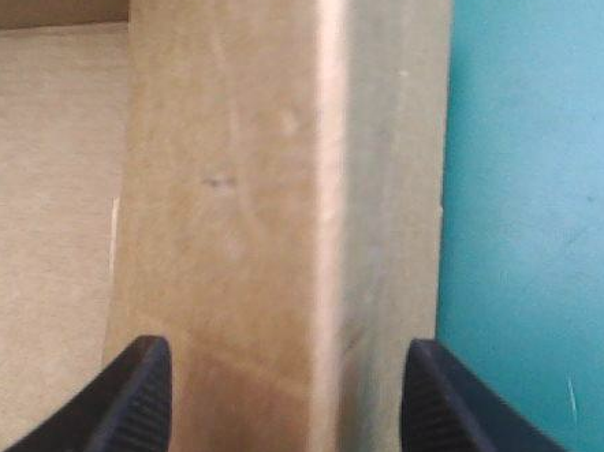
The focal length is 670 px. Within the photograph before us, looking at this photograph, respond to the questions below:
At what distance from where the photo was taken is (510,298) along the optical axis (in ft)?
0.658

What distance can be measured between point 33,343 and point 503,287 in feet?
0.549

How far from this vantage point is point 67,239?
0.801ft

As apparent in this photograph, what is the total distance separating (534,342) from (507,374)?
0.040ft

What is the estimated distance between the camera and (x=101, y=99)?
238 mm

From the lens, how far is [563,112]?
0.200 meters

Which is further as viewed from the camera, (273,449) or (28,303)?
(28,303)

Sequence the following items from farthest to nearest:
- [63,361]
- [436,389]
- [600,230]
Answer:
[63,361] > [600,230] > [436,389]

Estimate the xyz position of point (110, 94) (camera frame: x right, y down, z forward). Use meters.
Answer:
(-0.068, -0.047, 0.237)

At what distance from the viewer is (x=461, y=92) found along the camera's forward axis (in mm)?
211

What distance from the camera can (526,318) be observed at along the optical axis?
0.198 m

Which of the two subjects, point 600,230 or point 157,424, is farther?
point 600,230

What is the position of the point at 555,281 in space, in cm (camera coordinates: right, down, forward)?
(7.2, 1.6, 19.7)

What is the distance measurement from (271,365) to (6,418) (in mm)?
173

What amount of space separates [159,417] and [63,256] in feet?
0.487

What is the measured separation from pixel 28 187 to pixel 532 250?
0.179 meters

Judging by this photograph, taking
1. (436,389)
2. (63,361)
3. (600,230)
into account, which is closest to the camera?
(436,389)

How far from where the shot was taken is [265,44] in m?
0.126

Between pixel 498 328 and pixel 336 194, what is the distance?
4.15 inches

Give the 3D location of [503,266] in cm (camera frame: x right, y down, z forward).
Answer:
(5.9, 1.2, 20.2)

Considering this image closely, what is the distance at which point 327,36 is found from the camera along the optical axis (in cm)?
11.5

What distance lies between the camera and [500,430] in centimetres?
8.9
